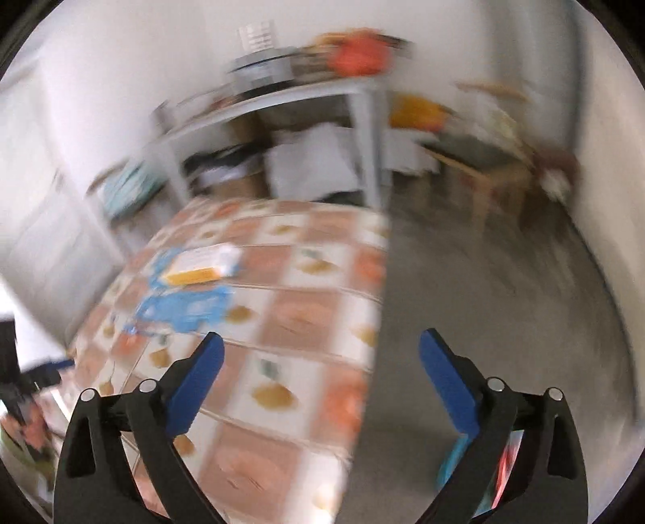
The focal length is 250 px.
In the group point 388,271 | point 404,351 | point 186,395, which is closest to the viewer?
point 186,395

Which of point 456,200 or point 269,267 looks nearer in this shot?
point 269,267

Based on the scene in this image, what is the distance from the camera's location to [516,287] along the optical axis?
77.2cm

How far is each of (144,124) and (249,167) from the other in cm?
109.3

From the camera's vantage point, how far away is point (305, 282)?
0.361 m

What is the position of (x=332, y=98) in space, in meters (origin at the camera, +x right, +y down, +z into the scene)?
(0.094, -1.213, 1.495)

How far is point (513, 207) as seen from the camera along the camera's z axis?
0.912 metres

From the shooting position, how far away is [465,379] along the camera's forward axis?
0.228 ft

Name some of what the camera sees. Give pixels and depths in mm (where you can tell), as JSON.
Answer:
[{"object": "yellow box", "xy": [201, 264], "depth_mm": 391}, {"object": "blue basket", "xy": [451, 463]}]

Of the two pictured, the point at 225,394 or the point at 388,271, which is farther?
the point at 388,271

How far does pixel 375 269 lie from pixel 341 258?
5.7cm

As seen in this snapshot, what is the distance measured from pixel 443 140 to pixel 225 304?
1.145 metres

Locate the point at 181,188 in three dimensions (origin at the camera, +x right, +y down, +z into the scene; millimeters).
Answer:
(-842, -478, 1297)

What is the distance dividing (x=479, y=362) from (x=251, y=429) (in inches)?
28.30

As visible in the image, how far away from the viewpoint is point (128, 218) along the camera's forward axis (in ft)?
3.650

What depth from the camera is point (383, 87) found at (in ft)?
5.165

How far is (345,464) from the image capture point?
190mm

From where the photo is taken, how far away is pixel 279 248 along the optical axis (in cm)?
43.6
